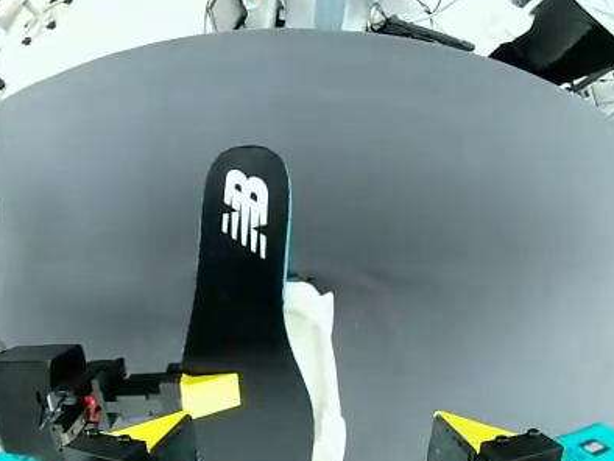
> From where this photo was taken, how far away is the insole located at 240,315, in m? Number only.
0.207
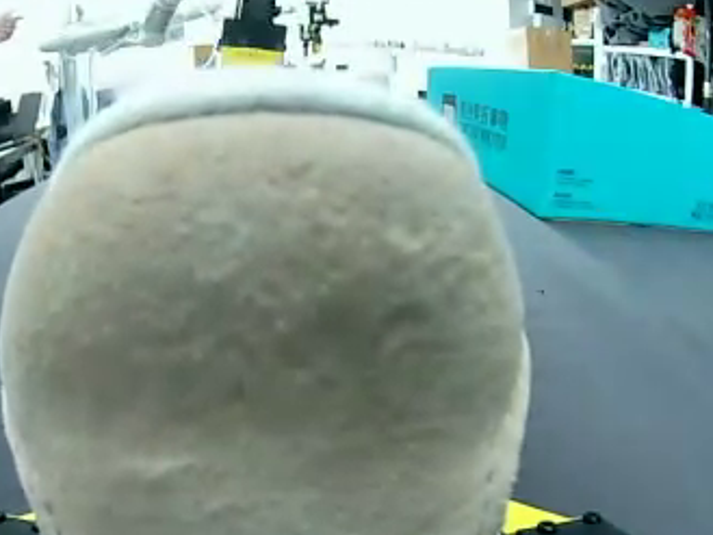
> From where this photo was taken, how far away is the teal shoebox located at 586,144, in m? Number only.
0.377
